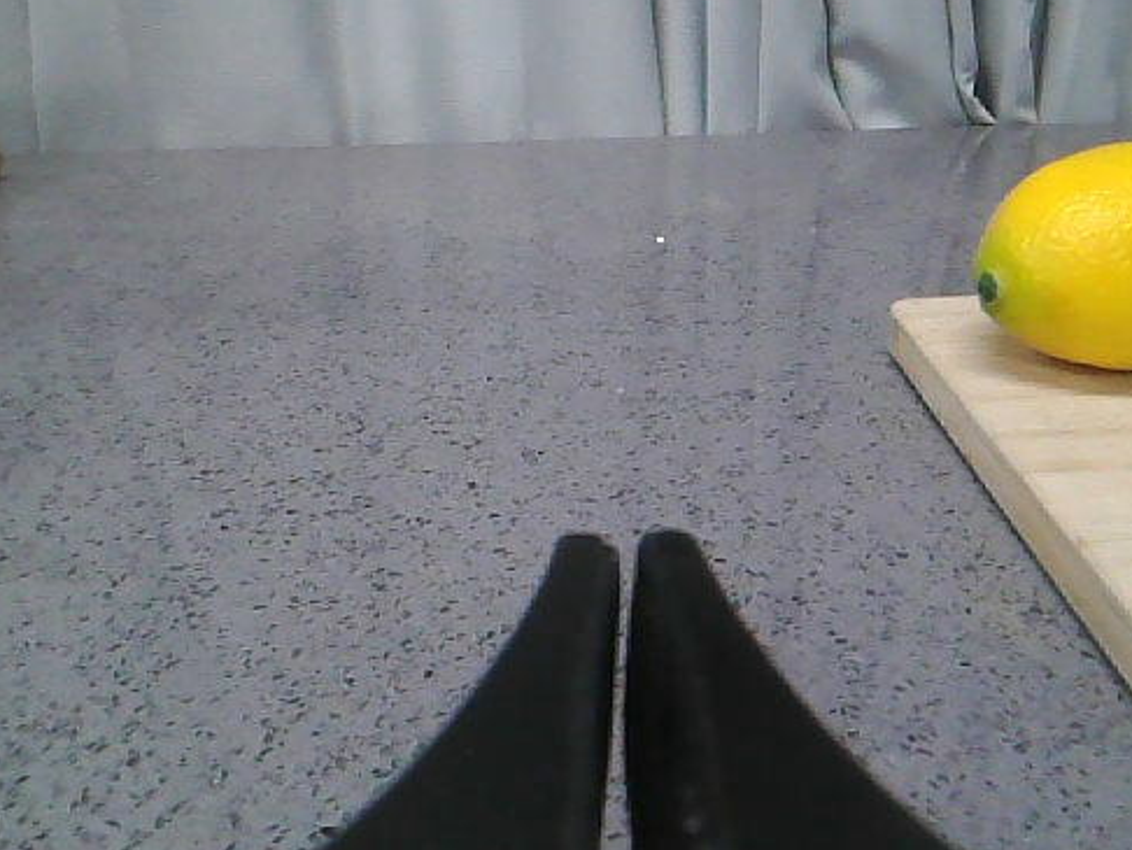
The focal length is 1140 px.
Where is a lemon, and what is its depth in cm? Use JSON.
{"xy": [1126, 255], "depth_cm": 30.7}
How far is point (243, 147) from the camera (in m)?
0.699
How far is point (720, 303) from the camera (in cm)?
44.9
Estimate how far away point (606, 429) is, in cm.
35.2
